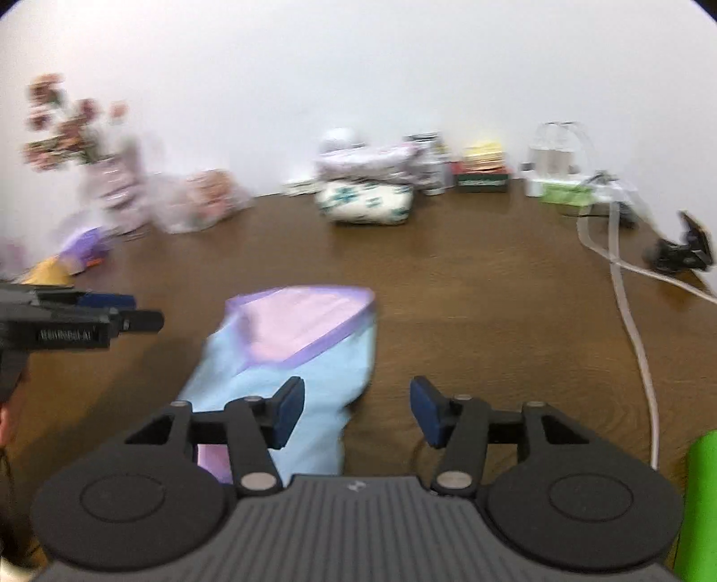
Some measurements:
pixel (153, 120) to the garment @ (305, 358) straight line - 86.0 cm.
depth reading for the garment @ (305, 358) - 26.4 cm.
less depth (pixel (153, 120) vs pixel (591, 290)) - Pixel (591, 290).
